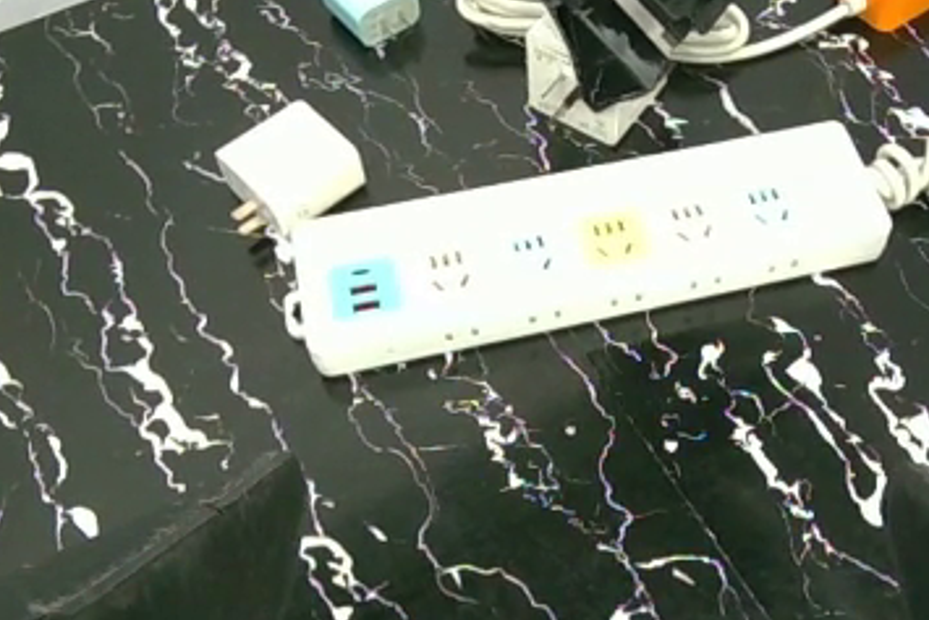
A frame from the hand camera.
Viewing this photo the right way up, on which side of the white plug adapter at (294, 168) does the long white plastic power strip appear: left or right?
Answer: right
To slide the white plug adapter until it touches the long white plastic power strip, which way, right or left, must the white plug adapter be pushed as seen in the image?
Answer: right
